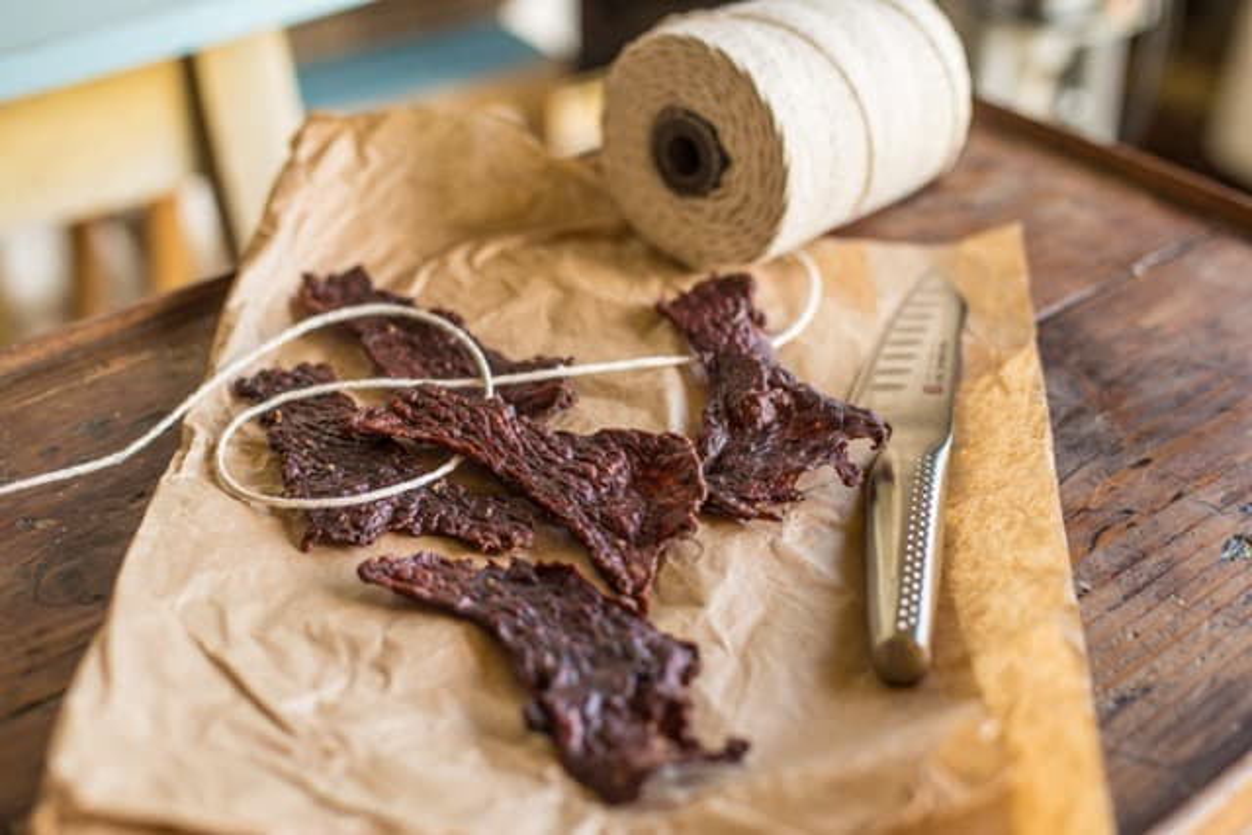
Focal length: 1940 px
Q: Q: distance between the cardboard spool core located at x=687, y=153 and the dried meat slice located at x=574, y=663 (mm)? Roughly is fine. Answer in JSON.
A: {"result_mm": 288}
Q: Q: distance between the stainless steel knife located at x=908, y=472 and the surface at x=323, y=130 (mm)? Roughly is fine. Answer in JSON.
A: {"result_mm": 321}
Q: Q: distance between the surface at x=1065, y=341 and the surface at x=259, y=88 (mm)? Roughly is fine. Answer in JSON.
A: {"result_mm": 470}
